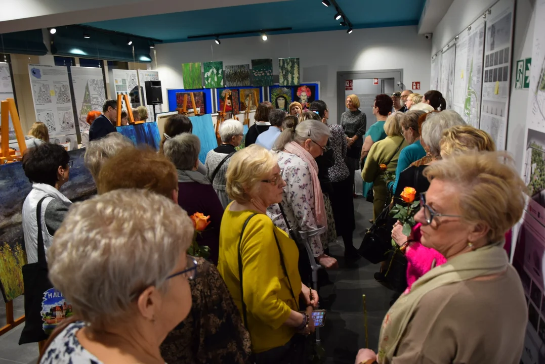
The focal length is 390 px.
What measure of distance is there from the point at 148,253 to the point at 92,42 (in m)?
9.41

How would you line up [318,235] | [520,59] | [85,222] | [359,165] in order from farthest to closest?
[359,165] > [318,235] > [520,59] > [85,222]

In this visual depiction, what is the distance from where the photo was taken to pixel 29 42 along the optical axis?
23.5ft

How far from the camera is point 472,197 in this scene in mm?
1143

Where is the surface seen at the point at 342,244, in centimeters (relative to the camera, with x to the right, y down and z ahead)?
(88, 78, 486)

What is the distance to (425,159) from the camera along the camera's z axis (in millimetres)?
2375

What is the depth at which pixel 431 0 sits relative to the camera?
5500 mm

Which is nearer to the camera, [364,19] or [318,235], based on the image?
[318,235]

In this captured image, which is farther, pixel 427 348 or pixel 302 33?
pixel 302 33

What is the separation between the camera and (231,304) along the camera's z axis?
4.50 ft

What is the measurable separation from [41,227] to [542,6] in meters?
2.69

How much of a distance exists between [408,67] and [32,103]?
8024mm

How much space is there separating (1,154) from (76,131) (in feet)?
15.2

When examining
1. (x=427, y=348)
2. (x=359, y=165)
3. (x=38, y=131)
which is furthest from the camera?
(x=359, y=165)

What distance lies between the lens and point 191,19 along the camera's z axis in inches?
303

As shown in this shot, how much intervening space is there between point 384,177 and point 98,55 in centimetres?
787

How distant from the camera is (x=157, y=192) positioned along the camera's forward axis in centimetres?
148

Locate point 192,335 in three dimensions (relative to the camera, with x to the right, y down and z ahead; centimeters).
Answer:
(-27, 51, 129)

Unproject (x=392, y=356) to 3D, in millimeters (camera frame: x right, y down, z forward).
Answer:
(380, 553, 1233)

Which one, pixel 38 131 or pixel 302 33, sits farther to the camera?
pixel 302 33

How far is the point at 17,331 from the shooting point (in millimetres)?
3359

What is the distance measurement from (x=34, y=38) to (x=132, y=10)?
13.6ft

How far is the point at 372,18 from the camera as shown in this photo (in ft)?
28.0
